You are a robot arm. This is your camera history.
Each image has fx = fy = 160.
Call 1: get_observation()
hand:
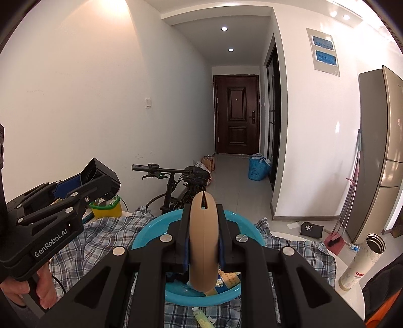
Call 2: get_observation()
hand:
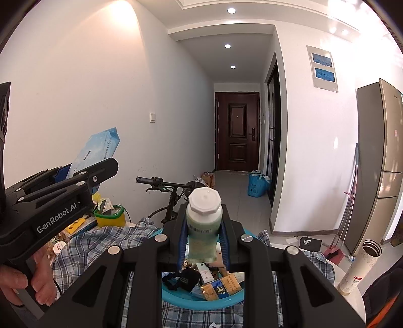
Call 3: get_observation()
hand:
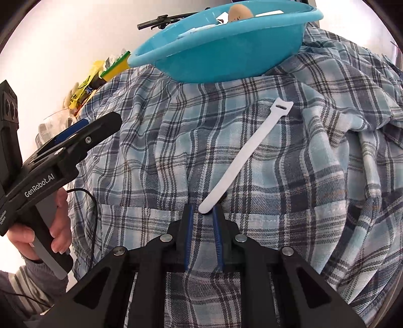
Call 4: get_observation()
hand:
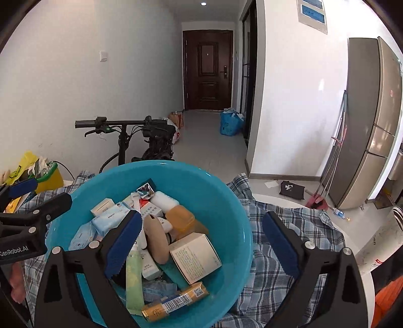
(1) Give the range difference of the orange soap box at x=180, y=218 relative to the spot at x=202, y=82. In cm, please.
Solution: -319.9
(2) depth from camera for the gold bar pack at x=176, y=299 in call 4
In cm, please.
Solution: 13.1
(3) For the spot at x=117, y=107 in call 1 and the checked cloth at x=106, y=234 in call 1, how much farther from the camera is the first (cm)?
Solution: 45.4
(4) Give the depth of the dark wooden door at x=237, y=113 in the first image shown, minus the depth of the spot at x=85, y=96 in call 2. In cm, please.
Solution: 320.1
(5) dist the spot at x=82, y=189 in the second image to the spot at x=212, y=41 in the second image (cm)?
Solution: 242.5
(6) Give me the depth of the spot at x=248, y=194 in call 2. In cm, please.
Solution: 275.0
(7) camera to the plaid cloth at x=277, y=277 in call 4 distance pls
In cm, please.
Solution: 19.0
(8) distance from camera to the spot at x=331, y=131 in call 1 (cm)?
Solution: 109.3
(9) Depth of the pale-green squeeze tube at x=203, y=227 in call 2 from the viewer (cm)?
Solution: 8.8
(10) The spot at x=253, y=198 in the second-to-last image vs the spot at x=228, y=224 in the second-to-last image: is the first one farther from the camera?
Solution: Yes.
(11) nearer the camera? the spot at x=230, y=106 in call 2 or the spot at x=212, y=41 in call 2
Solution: spot at x=212, y=41 in call 2
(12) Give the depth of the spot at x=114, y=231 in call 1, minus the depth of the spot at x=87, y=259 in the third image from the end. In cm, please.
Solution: 17.2
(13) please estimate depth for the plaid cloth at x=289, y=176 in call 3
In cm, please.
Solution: 11.2
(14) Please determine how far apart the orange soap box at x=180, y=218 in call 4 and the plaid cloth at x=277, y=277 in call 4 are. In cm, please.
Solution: 20.7
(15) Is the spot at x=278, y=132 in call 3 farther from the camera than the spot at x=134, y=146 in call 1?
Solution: No.
